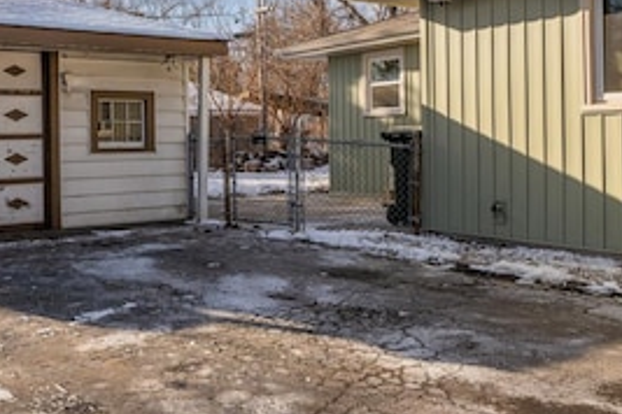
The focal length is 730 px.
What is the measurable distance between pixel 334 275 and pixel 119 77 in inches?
165

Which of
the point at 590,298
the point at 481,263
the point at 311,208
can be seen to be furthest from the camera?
the point at 311,208

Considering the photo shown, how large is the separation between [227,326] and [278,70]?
22688 millimetres

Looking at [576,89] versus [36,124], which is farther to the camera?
[36,124]

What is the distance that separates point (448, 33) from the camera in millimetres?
7799

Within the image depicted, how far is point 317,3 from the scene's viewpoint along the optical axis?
24.0m

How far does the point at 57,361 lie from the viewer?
377 centimetres

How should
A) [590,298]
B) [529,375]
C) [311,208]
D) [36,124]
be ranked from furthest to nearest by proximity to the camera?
1. [311,208]
2. [36,124]
3. [590,298]
4. [529,375]

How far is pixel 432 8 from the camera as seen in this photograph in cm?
789

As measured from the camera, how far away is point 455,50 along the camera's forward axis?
7.74 metres

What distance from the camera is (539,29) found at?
22.8 feet

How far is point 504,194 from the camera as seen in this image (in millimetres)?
7426

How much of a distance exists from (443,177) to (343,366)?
4462 mm

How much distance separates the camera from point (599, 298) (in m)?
5.50

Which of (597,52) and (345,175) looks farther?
(345,175)

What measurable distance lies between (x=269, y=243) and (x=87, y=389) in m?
4.48

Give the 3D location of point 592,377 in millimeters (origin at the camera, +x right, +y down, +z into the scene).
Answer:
(1308, 790, 3779)

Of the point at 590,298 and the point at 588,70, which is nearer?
the point at 590,298

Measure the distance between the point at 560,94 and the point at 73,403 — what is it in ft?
17.3

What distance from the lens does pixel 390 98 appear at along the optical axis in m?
12.6

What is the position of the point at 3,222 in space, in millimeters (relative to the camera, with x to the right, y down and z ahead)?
(-3543, 172, 8049)

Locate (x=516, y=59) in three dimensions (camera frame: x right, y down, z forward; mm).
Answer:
(1923, -1443, 7182)

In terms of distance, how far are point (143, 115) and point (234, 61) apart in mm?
19616
